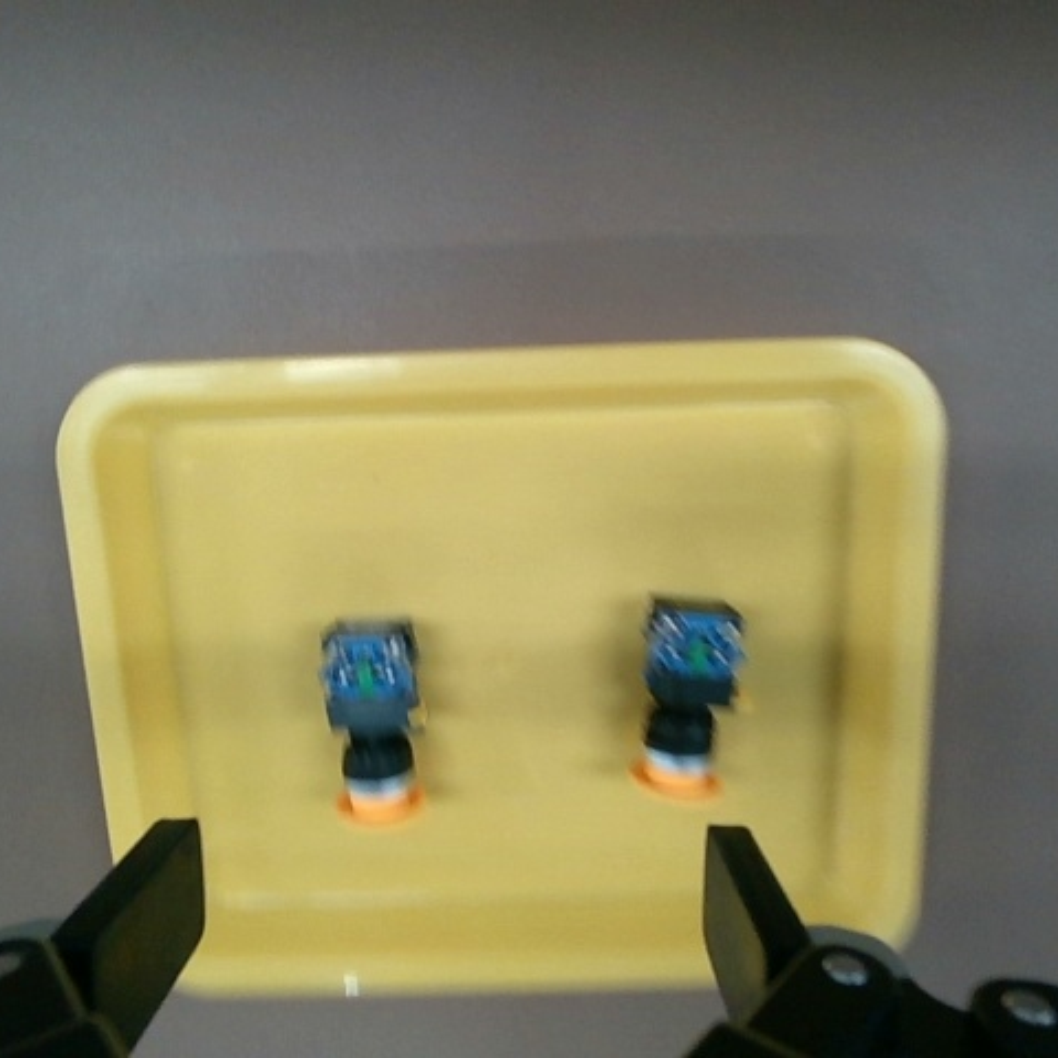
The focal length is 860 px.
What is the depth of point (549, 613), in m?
0.363
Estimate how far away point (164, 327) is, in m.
0.344
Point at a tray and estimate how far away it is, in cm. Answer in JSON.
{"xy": [514, 508], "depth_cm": 35.5}
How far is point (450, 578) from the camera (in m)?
0.360
